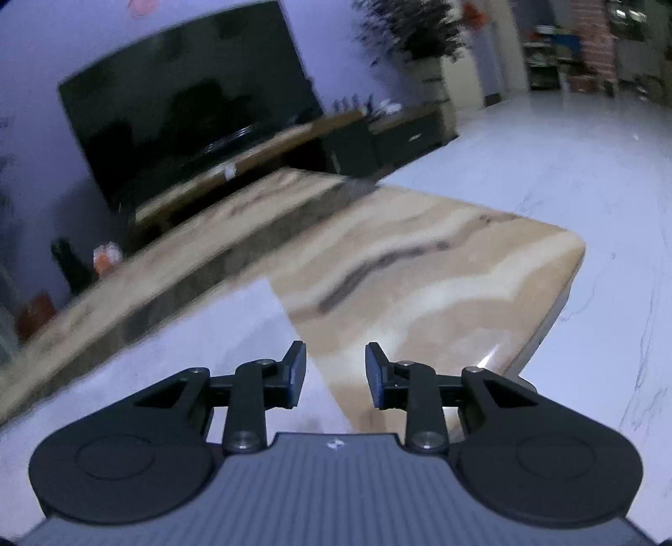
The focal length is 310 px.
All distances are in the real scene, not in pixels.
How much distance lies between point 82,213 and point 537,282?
171.1 centimetres

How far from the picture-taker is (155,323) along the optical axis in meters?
0.331

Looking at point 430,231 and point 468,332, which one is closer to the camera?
point 468,332

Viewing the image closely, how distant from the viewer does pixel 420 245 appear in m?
0.290

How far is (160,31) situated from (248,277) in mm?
1310

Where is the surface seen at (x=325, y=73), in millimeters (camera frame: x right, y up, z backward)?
(-69, 1206, -1617)

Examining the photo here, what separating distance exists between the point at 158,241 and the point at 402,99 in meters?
1.976

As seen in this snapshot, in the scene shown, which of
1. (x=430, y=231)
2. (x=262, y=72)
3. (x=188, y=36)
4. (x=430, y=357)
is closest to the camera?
(x=430, y=357)

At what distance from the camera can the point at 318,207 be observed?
44.6 cm

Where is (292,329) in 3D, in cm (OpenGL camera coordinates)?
(-3.6, -4.5, -25.0)

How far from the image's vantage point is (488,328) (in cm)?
18.7

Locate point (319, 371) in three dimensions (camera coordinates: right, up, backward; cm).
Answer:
(-1.1, -6.6, -20.6)

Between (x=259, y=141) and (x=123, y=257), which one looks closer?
(x=123, y=257)

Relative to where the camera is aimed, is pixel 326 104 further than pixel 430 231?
Yes

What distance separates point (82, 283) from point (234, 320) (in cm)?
130.4

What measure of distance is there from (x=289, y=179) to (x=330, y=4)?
1.708 m

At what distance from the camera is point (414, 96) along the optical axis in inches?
78.78

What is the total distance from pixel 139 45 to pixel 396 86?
1.678m

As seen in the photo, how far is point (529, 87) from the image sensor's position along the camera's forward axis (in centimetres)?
280.6

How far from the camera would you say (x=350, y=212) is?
1.309 feet

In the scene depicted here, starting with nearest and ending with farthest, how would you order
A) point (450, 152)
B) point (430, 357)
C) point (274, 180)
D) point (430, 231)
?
point (430, 357)
point (430, 231)
point (274, 180)
point (450, 152)

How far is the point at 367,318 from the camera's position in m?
0.234

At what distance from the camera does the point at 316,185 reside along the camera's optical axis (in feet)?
1.785
